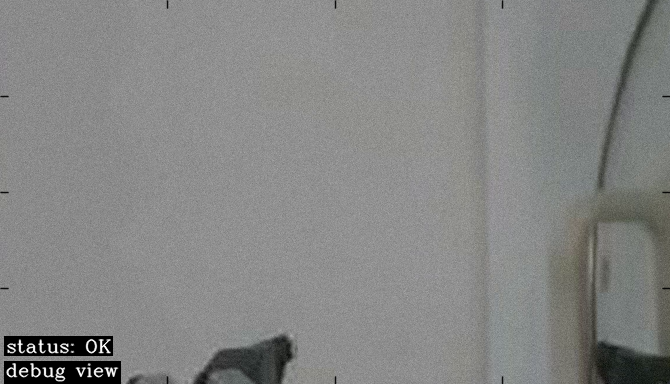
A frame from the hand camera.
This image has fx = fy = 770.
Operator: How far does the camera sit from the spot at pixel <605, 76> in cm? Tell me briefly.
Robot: 35.0 cm.
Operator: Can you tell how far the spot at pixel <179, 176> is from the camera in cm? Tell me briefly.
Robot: Estimated at 61.8 cm.
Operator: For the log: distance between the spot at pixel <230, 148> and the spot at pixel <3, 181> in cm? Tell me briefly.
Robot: 17.3 cm
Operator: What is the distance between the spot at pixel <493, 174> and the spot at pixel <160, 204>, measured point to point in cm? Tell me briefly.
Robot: They're about 25.8 cm apart.
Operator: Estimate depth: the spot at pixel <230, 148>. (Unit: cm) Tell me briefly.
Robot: The spot at pixel <230, 148> sits about 61.9 cm away.
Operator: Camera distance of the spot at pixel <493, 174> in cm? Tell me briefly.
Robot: I'd say 55.9 cm.
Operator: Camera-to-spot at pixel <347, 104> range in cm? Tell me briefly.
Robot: 62.1 cm or so.
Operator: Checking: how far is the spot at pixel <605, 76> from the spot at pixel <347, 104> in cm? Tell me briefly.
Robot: About 29.5 cm apart.
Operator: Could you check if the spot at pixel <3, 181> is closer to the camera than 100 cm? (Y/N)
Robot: Y
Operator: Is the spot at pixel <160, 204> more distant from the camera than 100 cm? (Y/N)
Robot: N
